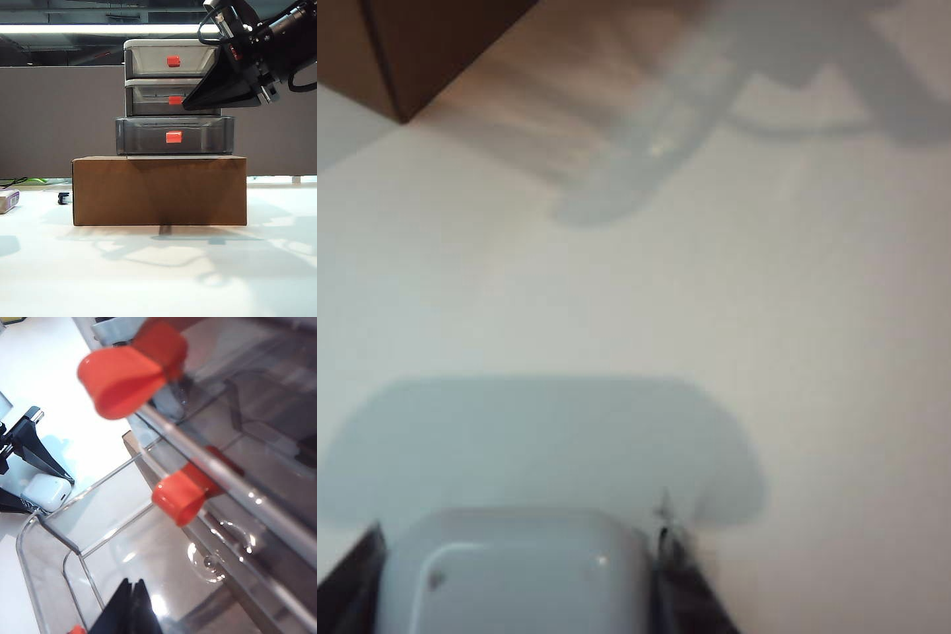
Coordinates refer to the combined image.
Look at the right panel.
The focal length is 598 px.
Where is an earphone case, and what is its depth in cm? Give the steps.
Position in the image: (515, 570)
Edges: (383, 570), (650, 570)
Size in pixels = 650 − 383 = 267 px
Actual size ≈ 3.8 cm
Distance = focal length × actual size / size in pixels = 598 × 3.8 / 267 = 8.5 cm
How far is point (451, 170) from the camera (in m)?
0.151
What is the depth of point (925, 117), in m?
0.162
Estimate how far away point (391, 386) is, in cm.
12.5
